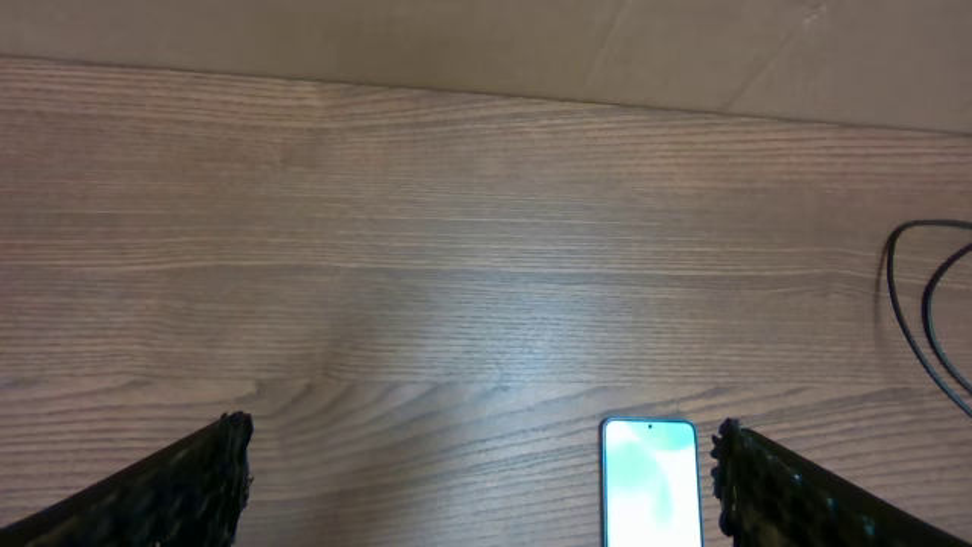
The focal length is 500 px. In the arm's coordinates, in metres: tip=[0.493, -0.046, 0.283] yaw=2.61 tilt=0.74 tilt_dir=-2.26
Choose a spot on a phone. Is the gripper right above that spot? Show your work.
Phone: at (649, 445)
Spot straight below the gripper: (429, 421)
Error right in the image ≈ 0.168 m
Error up in the image ≈ -0.017 m
Image right, in the arm's axes = (cos(yaw), sin(yaw)) = (cos(2.61), sin(2.61)) = (-0.862, 0.507)
Image up, in the arm's axes = (-sin(yaw), cos(yaw)) = (-0.507, -0.862)
Move = error right × image right + error up × image up = 0.168 × (-0.862, 0.507) + (-0.017) × (-0.507, -0.862) = (-0.136, 0.100) m
Target = tip + move = (0.493, -0.046) + (-0.136, 0.100) = (0.357, 0.054) m
Distance to move = √((-0.136)² + 0.100²) = 0.169 m
Lined up (within 0.02 m)? 0.169 ≥ 0.02, so no
